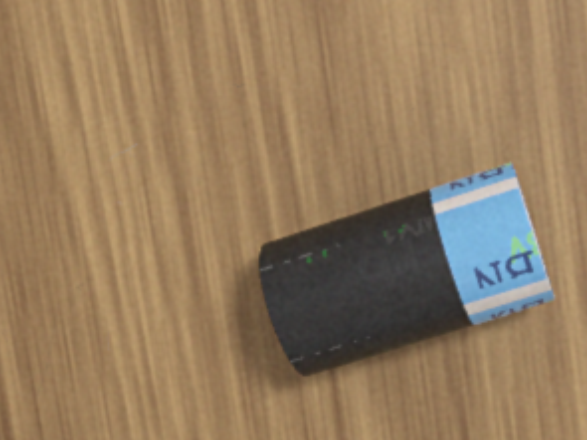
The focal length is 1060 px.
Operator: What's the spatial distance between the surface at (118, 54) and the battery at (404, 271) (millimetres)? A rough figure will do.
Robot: 97 millimeters
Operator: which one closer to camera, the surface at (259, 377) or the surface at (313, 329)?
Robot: the surface at (313, 329)
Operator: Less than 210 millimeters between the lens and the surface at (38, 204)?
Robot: no
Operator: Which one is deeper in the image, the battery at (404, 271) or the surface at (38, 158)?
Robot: the surface at (38, 158)
